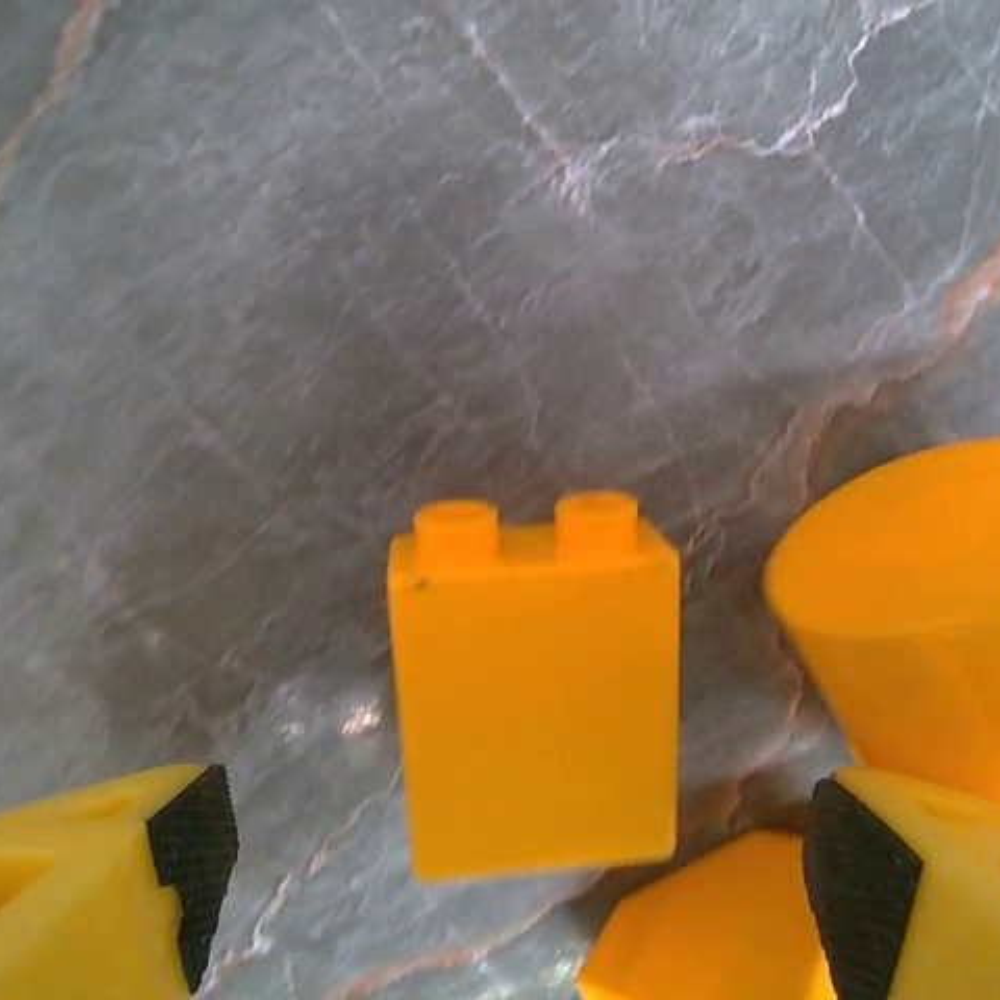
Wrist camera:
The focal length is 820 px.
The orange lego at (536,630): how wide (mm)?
31mm
